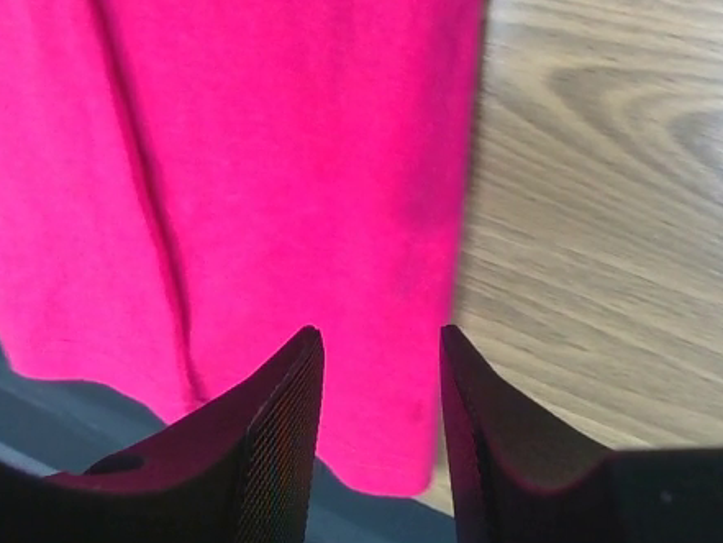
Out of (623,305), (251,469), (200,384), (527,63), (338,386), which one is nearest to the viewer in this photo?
(251,469)

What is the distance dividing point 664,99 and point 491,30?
4.2 centimetres

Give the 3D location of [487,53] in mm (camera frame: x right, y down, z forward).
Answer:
(30, -51, 150)

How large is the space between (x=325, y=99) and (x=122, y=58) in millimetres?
66

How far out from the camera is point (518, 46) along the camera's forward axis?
14.6cm

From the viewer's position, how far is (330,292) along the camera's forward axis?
0.214 meters

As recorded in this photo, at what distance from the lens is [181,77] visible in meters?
0.188

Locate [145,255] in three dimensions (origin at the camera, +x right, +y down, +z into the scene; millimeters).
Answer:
(-77, -6, 236)

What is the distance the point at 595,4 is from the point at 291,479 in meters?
0.113

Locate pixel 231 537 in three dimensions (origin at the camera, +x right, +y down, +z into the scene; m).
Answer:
(-0.015, 0.030, 0.075)

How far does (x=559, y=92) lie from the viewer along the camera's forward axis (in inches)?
5.85

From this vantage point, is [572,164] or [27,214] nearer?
[572,164]

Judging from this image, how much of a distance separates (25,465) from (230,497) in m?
0.386

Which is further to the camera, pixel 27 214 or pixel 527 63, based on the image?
pixel 27 214

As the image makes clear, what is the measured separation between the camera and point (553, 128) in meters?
0.154

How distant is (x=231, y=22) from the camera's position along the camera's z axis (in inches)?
6.71

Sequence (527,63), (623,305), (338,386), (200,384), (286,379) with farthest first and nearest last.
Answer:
(200,384), (338,386), (623,305), (527,63), (286,379)

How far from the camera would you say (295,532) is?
11.3 centimetres

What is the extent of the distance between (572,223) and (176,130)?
12.0 centimetres

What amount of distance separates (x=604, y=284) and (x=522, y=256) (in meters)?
0.024

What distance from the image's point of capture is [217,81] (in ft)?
0.601

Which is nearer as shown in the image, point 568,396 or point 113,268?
point 568,396

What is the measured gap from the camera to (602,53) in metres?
0.140
